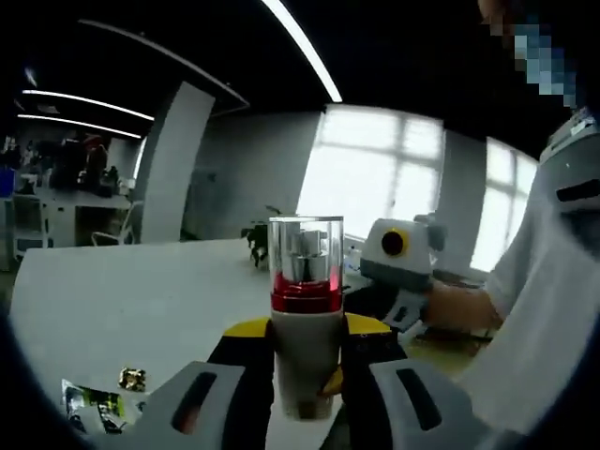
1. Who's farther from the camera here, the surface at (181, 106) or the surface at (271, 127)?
The surface at (271, 127).
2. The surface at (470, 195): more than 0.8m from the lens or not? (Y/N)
Y.
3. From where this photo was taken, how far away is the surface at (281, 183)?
2.77m.
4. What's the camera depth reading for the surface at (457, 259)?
1.89m.
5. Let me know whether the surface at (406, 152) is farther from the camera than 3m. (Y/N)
N.
